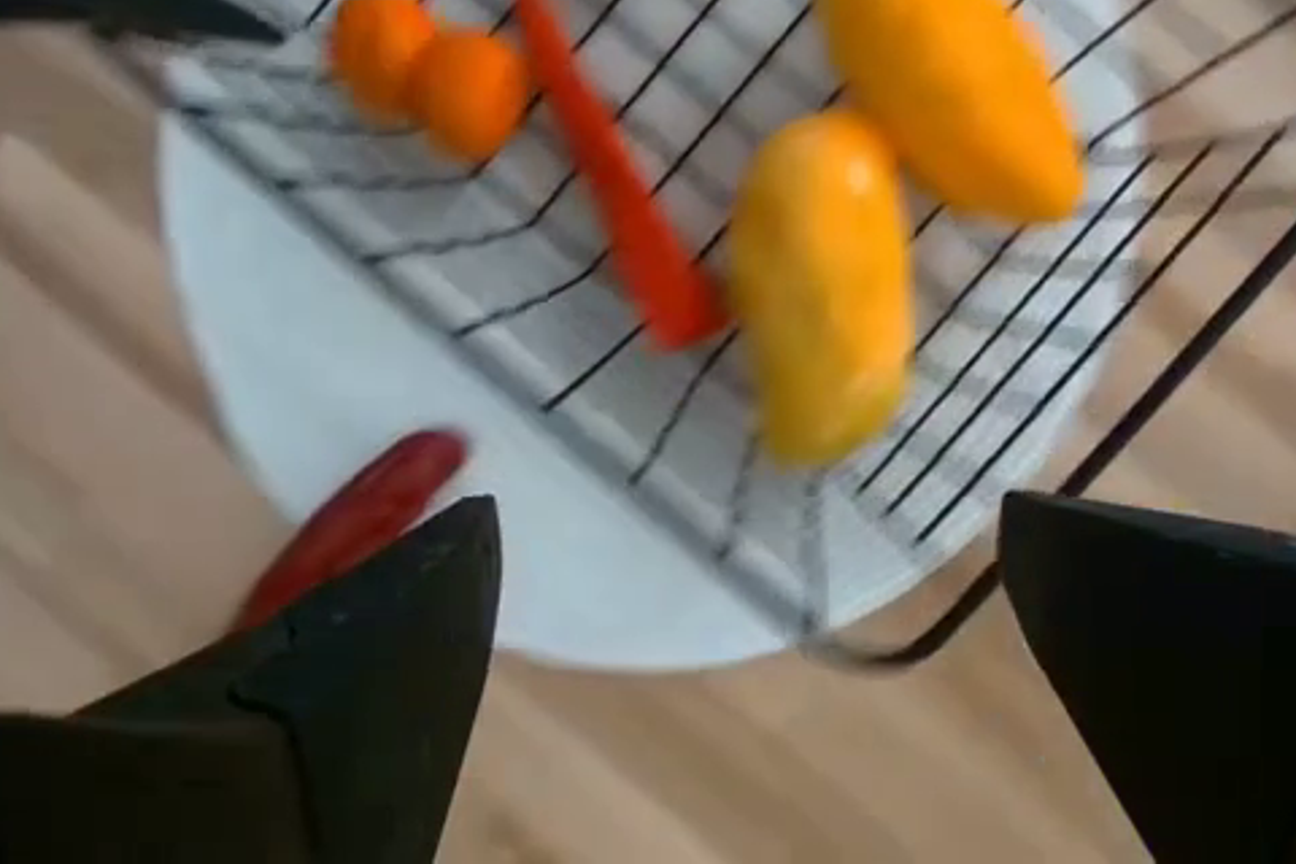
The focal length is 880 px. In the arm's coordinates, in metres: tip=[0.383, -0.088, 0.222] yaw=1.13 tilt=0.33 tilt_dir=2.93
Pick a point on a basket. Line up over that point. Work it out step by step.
Basket: pixel (1224, 171)
Spot straight below the gripper: (742, 407)
Offset right in the image ≈ 0.183 m
Offset up in the image ≈ 0.091 m
Image right, in the arm's axes = (cos(yaw), sin(yaw)) = (cos(1.13), sin(1.13)) = (0.427, 0.904)
Image up, in the arm's axes = (-sin(yaw), cos(yaw)) = (-0.904, 0.427)
Move = offset right × image right + offset up × image up = 0.183 × (0.427, 0.904) + 0.091 × (-0.904, 0.427) = (-0.004, 0.204) m
Goal = tip + move = (0.383, -0.088) + (-0.004, 0.204) = (0.379, 0.116) m
Length of the move = √((-0.004)² + 0.204²) = 0.204 m
Already lined up (within 0.02 m)? 0.204 ≥ 0.02, so no
